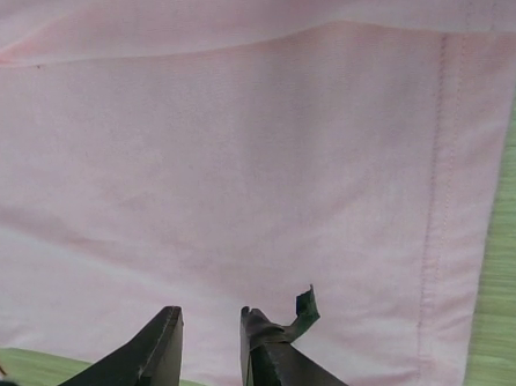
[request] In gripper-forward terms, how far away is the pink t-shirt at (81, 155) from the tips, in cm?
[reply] 11.0
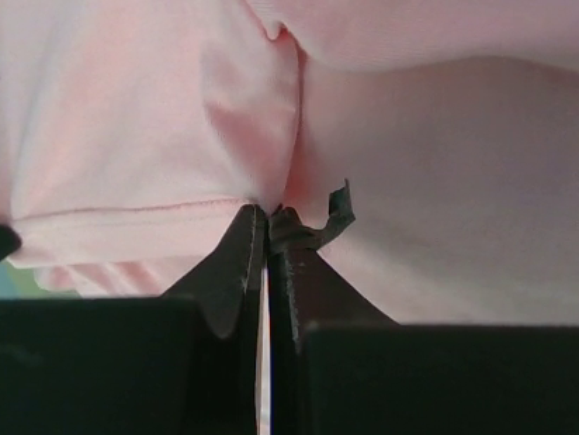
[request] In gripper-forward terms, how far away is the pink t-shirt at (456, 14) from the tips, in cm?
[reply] 0.6
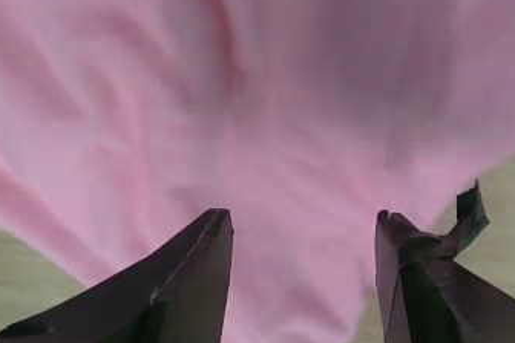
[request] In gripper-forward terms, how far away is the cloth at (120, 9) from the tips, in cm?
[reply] 4.0
